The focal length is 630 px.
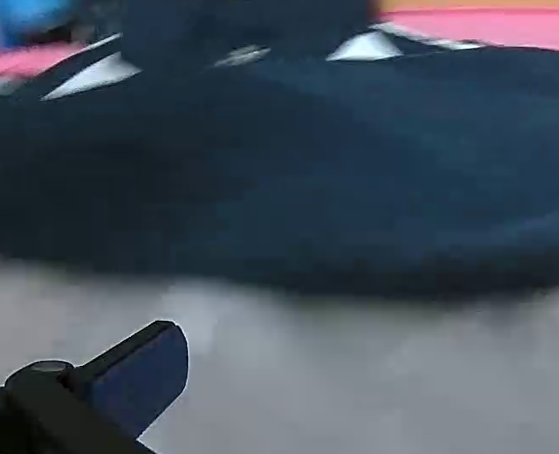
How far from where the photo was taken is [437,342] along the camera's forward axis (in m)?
0.19

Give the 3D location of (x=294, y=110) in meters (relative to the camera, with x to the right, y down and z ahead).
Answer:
(0.007, -0.056, 0.308)

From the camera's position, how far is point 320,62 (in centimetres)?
34.8

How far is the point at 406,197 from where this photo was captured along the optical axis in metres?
0.24

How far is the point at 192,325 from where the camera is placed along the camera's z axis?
0.21m

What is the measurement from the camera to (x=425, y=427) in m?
0.17

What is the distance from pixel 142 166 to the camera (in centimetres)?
29.4

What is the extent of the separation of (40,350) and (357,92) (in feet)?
0.64

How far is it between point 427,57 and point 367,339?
20.7 cm

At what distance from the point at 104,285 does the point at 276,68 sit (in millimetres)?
165

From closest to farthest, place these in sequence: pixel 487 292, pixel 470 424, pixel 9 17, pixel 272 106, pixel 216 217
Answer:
pixel 470 424
pixel 487 292
pixel 216 217
pixel 272 106
pixel 9 17

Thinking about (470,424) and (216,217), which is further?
(216,217)

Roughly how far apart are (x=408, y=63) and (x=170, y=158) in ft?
0.47

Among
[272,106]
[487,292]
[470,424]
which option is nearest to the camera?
[470,424]

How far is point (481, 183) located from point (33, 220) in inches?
7.51

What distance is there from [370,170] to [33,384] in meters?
0.19

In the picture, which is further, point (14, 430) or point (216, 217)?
point (216, 217)

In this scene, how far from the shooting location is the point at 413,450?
0.16 meters

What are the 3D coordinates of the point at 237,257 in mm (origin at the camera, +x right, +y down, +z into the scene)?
(-15, 11, 233)

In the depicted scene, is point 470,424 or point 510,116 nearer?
point 470,424

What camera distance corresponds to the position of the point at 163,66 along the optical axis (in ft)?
1.35

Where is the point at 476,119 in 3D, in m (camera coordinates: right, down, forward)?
(0.090, -0.049, 0.283)

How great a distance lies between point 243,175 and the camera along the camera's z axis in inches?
10.84
